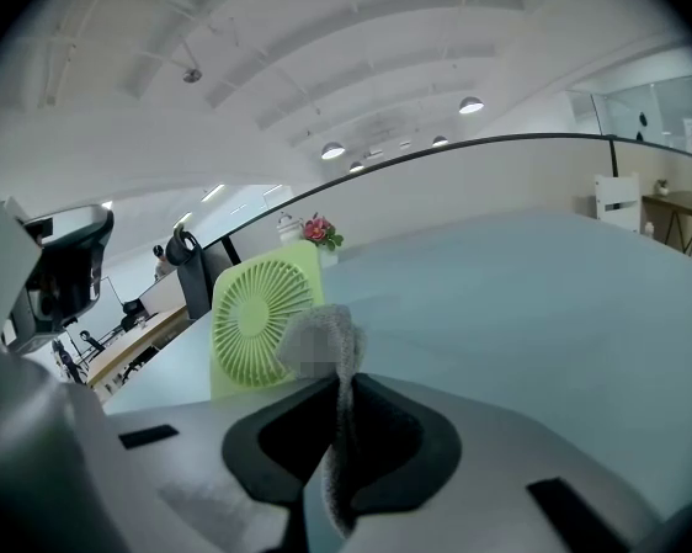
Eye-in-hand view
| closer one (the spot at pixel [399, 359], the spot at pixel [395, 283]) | the spot at pixel [399, 359] |
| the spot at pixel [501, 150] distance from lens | 42.4 centimetres |
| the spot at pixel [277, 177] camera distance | 397.2 centimetres |
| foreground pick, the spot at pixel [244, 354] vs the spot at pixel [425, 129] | the spot at pixel [244, 354] |
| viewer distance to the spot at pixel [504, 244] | 29.8 centimetres |
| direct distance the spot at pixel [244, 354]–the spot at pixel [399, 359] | 14.0 centimetres |
